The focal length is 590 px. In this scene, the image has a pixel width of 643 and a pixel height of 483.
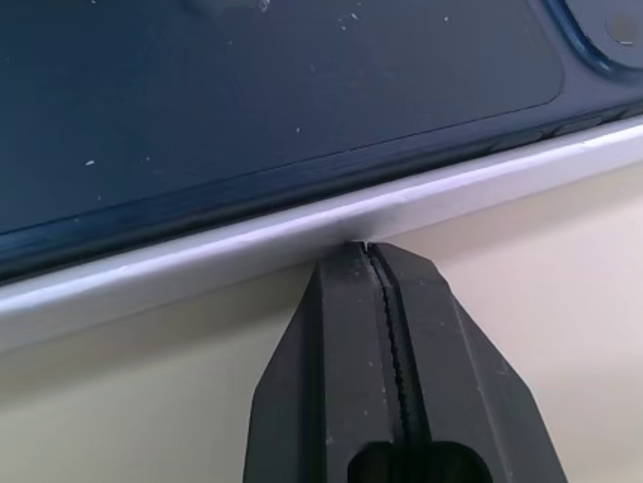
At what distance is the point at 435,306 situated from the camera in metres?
0.073

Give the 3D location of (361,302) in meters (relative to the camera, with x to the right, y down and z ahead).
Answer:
(0.005, 0.008, 0.074)

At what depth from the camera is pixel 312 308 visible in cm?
7.5

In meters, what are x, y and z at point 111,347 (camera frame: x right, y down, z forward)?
(-0.033, 0.017, 0.093)

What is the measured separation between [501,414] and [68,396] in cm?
6.5

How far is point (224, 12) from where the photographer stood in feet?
0.298

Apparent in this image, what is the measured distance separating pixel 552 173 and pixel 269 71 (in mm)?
55

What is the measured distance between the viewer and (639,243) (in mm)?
123

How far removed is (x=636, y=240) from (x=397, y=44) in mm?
68

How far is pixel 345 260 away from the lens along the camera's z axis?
8.5 centimetres

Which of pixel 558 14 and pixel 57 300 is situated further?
pixel 558 14

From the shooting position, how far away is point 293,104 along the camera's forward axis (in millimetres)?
88

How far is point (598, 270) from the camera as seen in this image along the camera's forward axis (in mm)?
118

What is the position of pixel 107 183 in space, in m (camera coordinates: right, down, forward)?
(-0.029, -0.008, 0.078)

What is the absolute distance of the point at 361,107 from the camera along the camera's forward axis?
9.0cm

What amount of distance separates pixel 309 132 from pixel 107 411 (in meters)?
0.053

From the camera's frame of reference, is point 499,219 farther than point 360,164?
Yes

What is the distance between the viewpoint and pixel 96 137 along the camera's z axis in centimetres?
8.0

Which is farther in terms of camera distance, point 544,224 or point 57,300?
point 544,224

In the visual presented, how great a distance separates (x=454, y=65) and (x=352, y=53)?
1.7 centimetres

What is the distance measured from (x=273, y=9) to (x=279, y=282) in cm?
4.4
